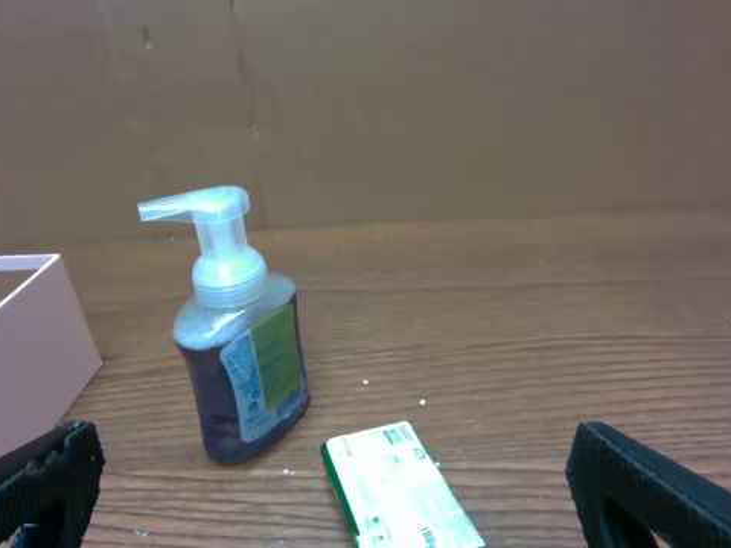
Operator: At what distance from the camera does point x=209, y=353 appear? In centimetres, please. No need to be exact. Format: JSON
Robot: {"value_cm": 26}
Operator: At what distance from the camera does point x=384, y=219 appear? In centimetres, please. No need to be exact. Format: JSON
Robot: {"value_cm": 62}
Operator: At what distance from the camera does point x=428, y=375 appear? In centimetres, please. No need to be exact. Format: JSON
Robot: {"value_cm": 37}
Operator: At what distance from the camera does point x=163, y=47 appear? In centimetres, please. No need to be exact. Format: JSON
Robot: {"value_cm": 52}
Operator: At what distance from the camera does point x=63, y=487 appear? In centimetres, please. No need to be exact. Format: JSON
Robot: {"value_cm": 8}
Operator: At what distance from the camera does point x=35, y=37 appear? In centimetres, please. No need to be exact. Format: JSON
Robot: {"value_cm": 50}
